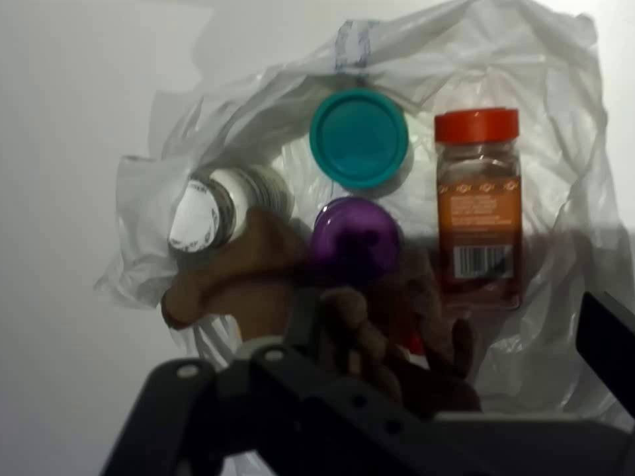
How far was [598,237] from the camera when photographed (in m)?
0.246

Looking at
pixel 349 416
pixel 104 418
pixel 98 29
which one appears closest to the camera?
pixel 349 416

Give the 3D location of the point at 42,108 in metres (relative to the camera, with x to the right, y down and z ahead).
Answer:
(-0.204, -0.097, 0.384)

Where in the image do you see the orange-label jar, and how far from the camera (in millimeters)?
(481, 219), 242 millimeters

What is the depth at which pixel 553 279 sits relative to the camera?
0.817 feet

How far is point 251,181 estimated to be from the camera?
0.289 metres

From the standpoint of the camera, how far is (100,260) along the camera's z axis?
1.304 feet

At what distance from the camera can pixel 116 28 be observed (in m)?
0.345

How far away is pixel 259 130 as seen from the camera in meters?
0.282

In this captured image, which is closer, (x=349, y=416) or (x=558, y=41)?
(x=349, y=416)

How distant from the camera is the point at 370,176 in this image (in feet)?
0.818

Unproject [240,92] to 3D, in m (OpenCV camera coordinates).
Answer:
(-0.039, -0.074, 0.252)

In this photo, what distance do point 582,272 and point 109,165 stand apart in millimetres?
325

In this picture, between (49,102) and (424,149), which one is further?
(49,102)

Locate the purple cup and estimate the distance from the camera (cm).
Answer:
[356, 235], 25.9 cm

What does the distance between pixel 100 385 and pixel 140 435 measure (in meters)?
0.380

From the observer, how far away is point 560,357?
0.789ft

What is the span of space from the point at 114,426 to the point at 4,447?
0.143 m

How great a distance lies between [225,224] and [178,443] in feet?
0.584
